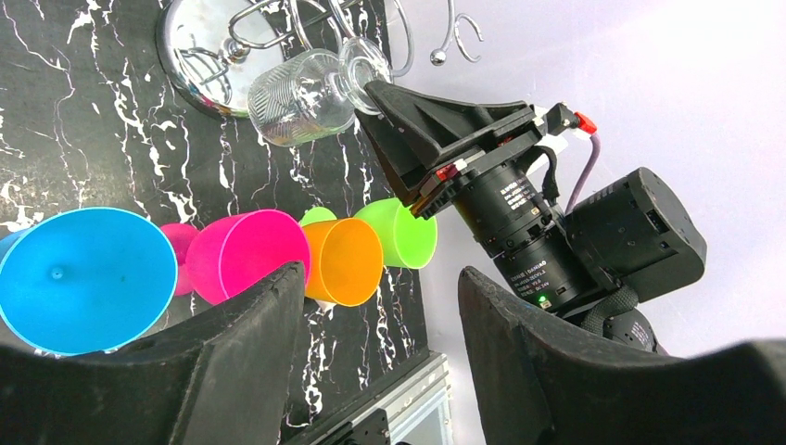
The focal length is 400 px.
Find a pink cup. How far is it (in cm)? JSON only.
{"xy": [249, 243], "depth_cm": 34.8}
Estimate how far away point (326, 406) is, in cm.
56.2
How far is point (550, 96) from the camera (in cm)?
56.5
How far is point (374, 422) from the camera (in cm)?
62.3
